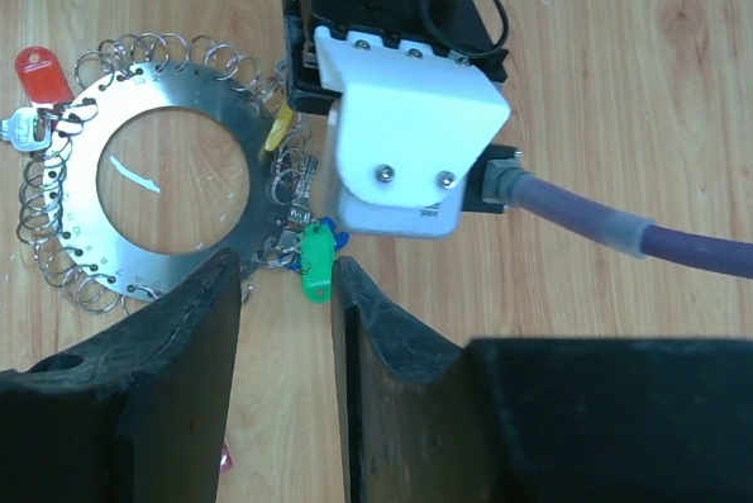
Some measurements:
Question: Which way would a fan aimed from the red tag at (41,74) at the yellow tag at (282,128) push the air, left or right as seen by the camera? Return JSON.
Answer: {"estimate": "right"}

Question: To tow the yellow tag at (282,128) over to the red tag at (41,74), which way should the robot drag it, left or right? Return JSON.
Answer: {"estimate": "left"}

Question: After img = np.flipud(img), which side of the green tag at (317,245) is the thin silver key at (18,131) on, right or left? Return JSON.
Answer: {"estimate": "left"}

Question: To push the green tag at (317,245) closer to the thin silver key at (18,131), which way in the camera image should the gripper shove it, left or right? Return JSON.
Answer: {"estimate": "left"}

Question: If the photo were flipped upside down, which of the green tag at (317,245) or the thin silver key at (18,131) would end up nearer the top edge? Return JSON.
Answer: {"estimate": "the green tag"}

